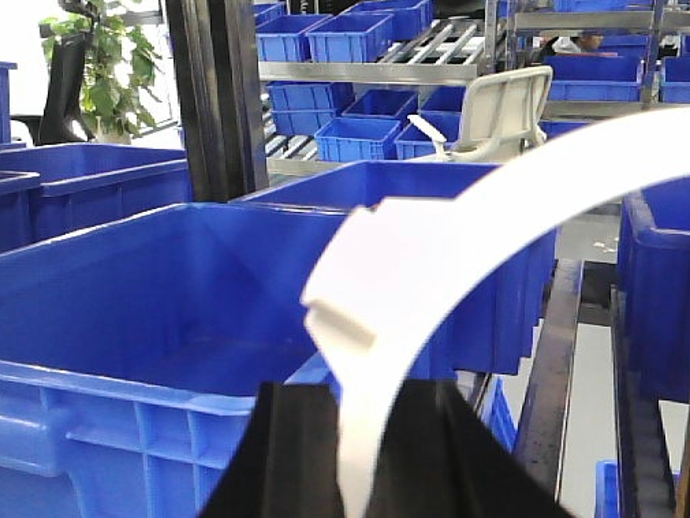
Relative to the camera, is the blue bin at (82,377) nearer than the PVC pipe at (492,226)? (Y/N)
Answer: N
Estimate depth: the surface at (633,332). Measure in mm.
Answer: 662mm.
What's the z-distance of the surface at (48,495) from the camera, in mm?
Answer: Close to 353mm.
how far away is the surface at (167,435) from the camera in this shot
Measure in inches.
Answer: 12.1in from the camera.
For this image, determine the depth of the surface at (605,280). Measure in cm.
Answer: Somewhere near 101.2cm.
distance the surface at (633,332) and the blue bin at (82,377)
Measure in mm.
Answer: Roughly 529mm.
